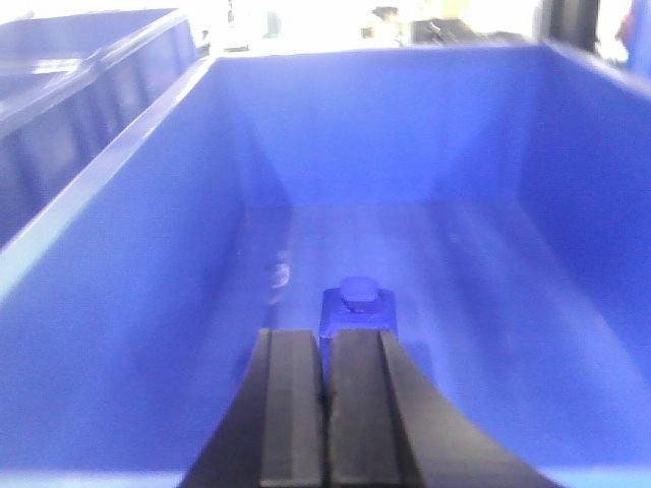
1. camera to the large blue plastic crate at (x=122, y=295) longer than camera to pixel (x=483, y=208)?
nope
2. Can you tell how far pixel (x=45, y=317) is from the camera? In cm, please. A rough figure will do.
20 cm
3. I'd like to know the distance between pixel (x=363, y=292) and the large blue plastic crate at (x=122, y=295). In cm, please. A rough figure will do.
14 cm
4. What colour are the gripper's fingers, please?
Dark grey or black
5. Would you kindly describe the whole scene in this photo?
The view looks into a large open container with smooth walls and a flat floor, and a small block-like object with a rounded knob on top is inside it. Dark gripper fingers reach in from the bottom edge of the photo. Part of another container is visible on the left, and the background beyond the far wall is bright and blurry.
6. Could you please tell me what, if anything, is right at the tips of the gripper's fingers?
A small blue object
